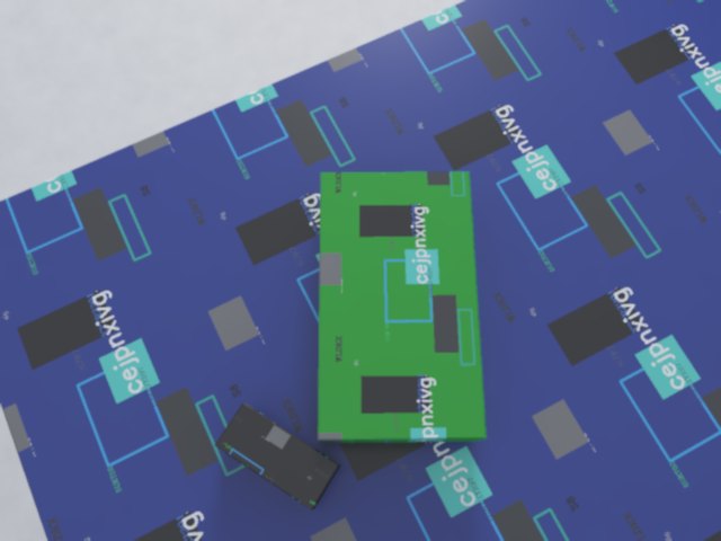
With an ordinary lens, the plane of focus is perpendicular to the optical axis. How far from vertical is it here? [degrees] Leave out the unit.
73
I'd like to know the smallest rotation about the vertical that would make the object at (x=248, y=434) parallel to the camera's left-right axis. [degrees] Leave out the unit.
32
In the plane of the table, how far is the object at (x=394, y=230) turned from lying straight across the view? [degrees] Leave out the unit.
89
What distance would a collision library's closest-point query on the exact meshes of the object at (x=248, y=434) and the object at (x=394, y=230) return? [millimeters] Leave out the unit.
5
